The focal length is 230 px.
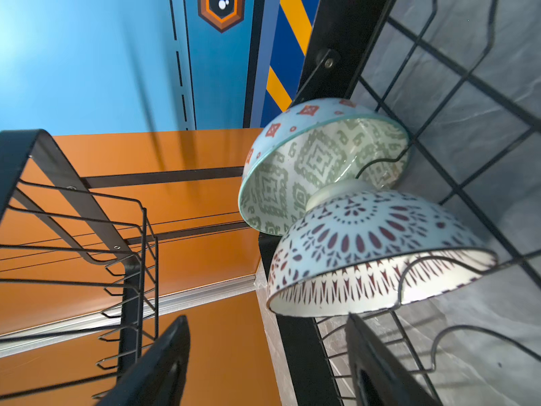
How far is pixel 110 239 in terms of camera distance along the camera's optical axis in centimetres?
22.8

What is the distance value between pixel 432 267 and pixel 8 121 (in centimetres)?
40.0

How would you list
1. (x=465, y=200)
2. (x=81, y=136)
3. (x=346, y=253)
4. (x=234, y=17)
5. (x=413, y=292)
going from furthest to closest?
(x=81, y=136) > (x=234, y=17) > (x=413, y=292) > (x=465, y=200) > (x=346, y=253)

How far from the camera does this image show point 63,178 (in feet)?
0.521

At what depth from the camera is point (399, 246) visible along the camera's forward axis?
8.3 centimetres

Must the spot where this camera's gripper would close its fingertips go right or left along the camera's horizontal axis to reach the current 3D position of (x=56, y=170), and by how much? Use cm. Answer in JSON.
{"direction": "left", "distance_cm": 14.4}

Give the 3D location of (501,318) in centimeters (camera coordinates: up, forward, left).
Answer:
(-5.7, 12.4, -12.2)

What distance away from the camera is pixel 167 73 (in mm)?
239

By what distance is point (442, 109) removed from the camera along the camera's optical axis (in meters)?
0.133

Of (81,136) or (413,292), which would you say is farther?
(81,136)

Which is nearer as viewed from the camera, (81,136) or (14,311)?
(81,136)

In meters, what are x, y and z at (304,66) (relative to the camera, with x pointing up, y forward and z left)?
(0.089, 0.156, -0.023)

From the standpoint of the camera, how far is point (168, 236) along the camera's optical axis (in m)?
0.477

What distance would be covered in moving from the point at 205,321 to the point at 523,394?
76.4cm

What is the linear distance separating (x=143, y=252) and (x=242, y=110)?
20.3 cm

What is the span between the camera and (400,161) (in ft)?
0.492

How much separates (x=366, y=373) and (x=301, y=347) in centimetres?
23.1

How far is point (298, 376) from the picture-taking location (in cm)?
26.8

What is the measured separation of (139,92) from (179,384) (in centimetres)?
26.4

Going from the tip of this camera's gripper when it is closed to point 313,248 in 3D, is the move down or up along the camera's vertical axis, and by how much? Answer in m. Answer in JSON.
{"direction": "up", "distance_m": 0.030}

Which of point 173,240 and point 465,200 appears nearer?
point 465,200

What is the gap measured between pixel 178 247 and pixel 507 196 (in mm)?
540

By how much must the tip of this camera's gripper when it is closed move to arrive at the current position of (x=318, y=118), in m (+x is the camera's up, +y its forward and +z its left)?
(0.089, 0.021, -0.027)

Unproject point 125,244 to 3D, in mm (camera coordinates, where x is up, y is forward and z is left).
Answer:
(-42, 244, 157)

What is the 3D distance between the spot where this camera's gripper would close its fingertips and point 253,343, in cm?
74.4

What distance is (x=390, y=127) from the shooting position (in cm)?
13.0

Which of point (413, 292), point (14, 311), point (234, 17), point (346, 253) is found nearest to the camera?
point (346, 253)
